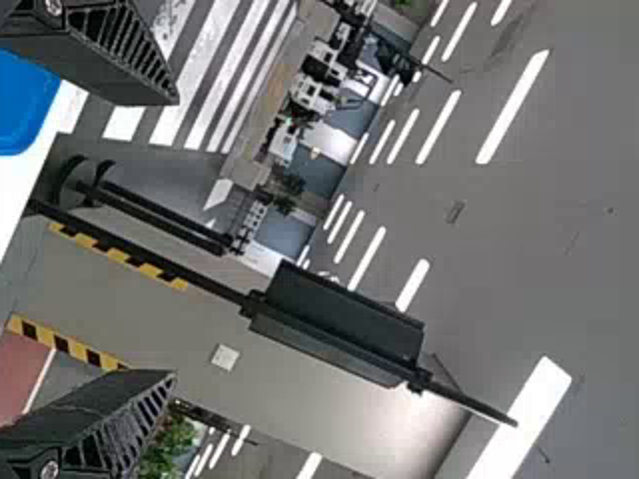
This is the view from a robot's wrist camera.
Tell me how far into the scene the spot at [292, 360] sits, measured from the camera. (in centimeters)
About 247.1 cm from the camera.
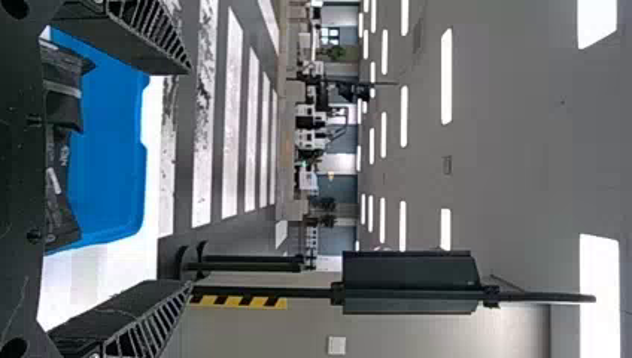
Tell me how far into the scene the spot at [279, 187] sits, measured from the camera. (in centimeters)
About 663.4 cm from the camera.
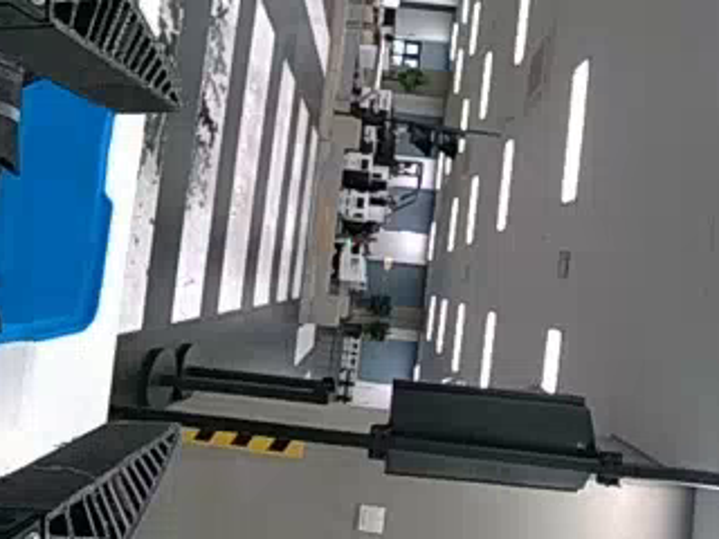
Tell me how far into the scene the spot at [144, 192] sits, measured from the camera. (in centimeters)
About 211.0 cm from the camera.
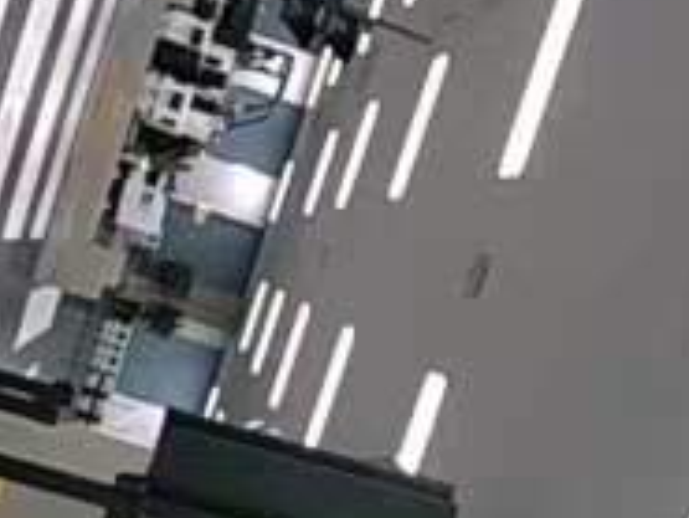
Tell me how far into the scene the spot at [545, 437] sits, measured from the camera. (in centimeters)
About 323.1 cm from the camera.
